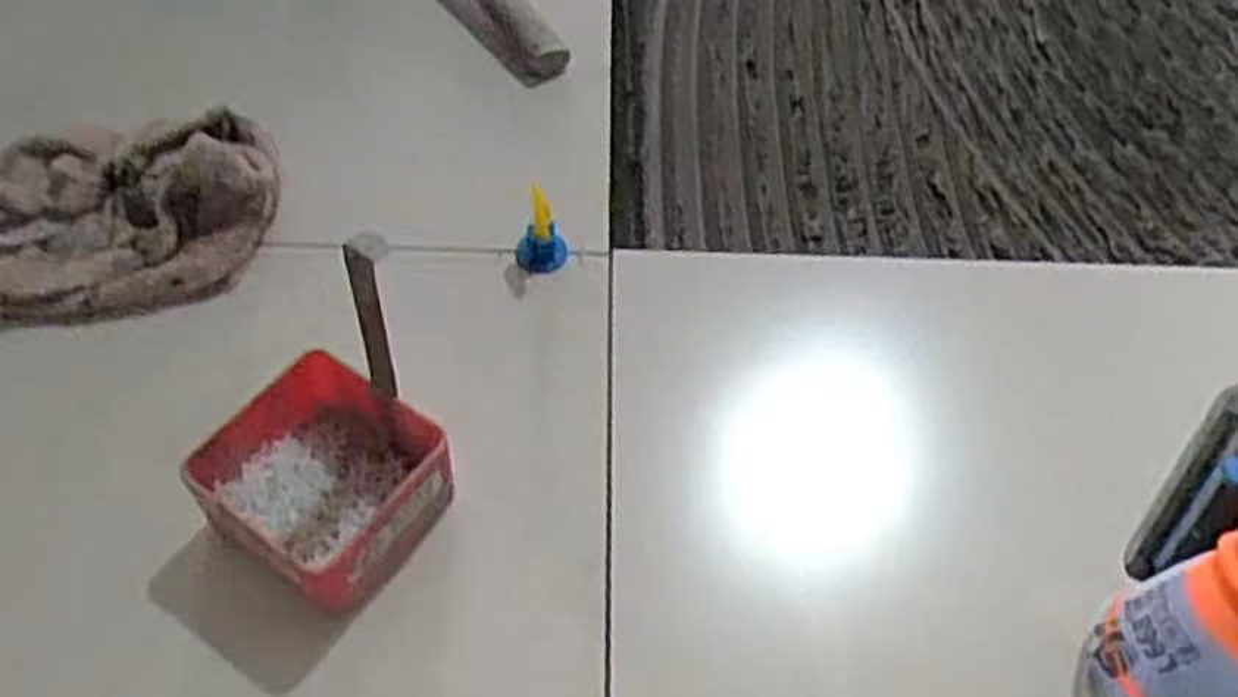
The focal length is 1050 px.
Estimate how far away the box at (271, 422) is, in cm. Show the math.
Endpoints: (231, 416), (411, 554)
Actual size ~ 11.8 cm
Apparent size = sqrt((411 - 231)**2 + (554 - 416)**2) = 227 px
Depth = focal length * actual size / apparent size = 1050 * 11.8 / 227 = 54.6 cm
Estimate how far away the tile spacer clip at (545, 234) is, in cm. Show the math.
Endpoints: (539, 187), (519, 267)
Actual size ~ 5.3 cm
Apparent size = sqrt((539 - 519)**2 + (267 - 187)**2) = 82 px
Depth = focal length * actual size / apparent size = 1050 * 5.3 / 82 = 67.9 cm
